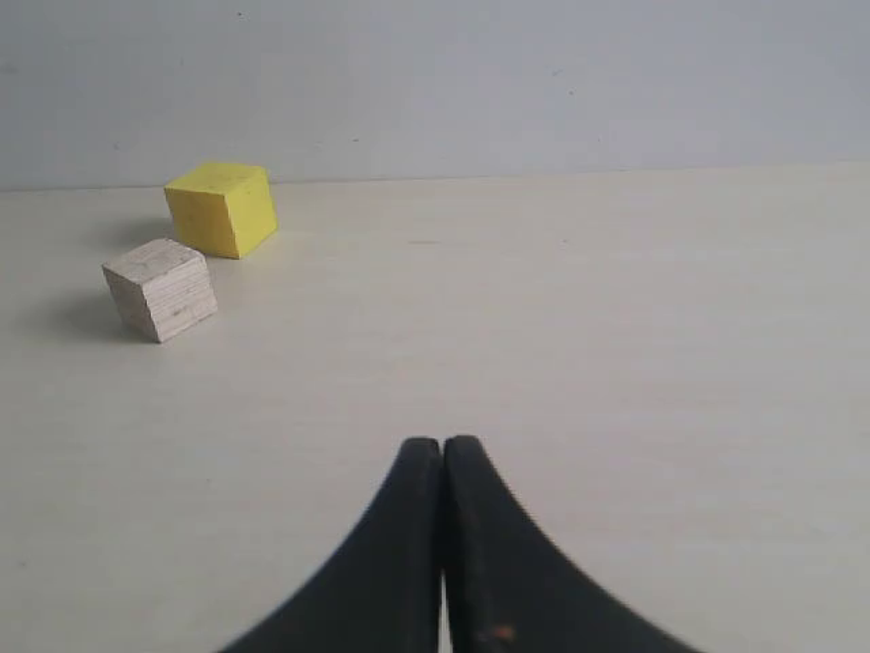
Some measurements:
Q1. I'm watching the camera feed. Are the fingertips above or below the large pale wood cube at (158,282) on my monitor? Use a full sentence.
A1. In the photo, the fingertips are below the large pale wood cube at (158,282).

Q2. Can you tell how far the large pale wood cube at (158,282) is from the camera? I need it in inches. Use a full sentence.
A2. From the viewpoint of this photo, the large pale wood cube at (158,282) is 17.9 in away.

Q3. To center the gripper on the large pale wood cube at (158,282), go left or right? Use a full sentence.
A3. Compared with the jaws, the large pale wood cube at (158,282) is off to the left.

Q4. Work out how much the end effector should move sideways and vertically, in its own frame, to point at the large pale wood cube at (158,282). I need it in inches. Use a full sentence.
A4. Aligning the claw with the large pale wood cube at (158,282) in the gripper frame takes 7.2 in to the left and 2.9 in down.

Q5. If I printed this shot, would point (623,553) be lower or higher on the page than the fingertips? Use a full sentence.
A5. Point (623,553) is lower in the shot.

